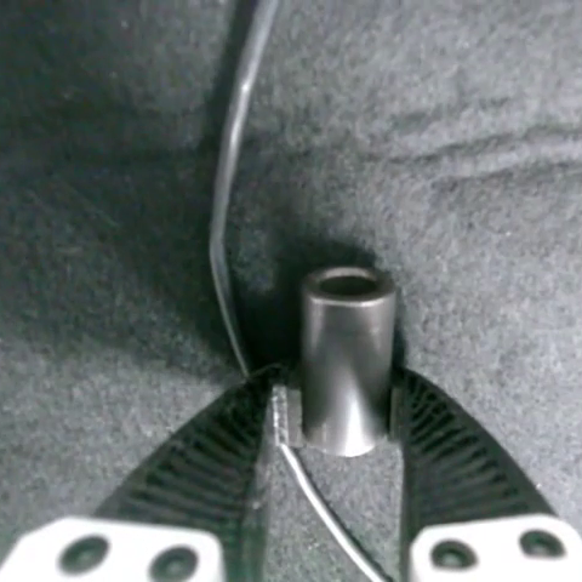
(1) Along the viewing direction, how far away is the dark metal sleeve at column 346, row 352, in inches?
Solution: 4.7 inches.
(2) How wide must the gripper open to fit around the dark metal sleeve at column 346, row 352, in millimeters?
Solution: 21 millimeters.
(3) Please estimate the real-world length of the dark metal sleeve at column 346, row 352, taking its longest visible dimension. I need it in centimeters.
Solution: 4.4 centimeters.
